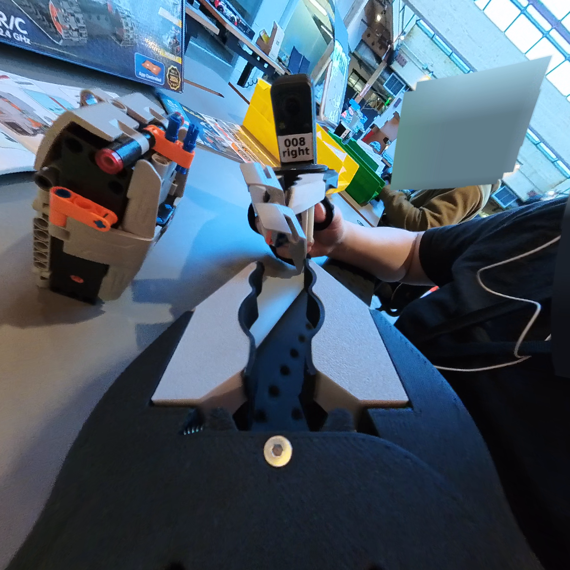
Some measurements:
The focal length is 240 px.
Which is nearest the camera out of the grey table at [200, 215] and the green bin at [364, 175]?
The grey table.
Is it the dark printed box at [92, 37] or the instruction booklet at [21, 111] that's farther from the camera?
The dark printed box.
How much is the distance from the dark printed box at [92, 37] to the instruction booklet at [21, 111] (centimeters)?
15.8 centimeters.
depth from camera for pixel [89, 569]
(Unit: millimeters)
37 millimeters.
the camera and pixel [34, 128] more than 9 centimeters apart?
Yes.
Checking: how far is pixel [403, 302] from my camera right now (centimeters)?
131.1 centimeters.
